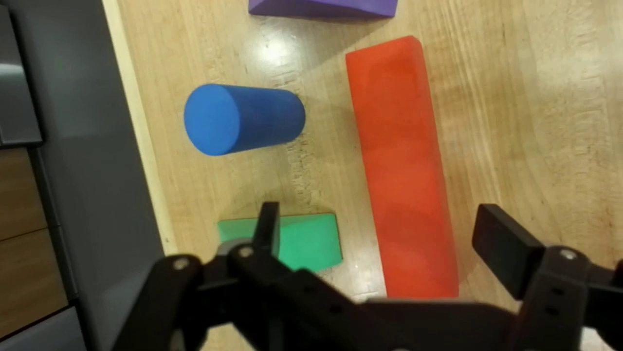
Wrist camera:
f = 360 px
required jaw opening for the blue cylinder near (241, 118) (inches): 1.4
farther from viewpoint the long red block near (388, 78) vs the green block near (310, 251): green block
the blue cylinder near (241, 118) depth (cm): 18.4
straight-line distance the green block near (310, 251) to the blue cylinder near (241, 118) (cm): 10.9
